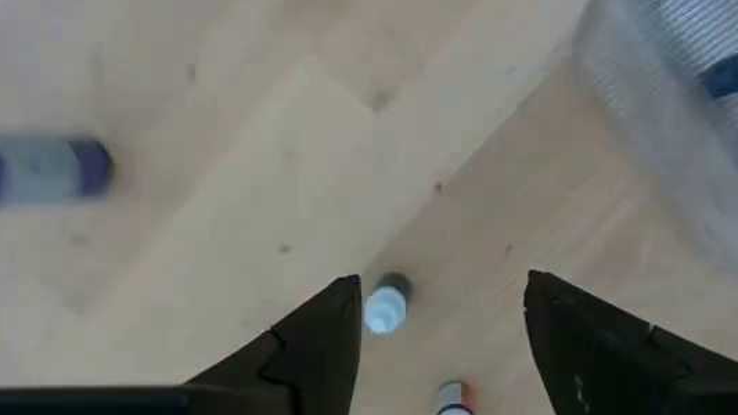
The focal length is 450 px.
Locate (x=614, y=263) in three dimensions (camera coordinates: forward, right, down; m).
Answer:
(0.208, 0.118, 0.027)

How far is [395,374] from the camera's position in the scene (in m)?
0.233

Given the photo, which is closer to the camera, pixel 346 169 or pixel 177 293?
pixel 346 169

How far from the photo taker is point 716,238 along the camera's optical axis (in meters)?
0.198

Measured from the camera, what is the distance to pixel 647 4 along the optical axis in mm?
194

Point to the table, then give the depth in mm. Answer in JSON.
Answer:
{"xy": [159, 216], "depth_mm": 249}

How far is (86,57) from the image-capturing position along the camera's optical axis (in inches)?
9.73

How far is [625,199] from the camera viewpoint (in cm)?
20.4

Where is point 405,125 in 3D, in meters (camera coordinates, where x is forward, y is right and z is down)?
(0.220, 0.018, -0.041)

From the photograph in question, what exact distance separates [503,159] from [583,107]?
44 mm

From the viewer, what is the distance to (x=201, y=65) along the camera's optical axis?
23.6 centimetres

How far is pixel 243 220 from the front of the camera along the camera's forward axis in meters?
0.240

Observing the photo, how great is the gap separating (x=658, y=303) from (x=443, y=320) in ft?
0.341

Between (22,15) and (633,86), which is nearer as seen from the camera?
(633,86)

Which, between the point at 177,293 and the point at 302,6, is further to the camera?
the point at 177,293

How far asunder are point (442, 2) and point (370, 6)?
0.035 meters

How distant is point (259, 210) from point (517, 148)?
13.4 centimetres

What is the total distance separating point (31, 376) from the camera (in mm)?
274
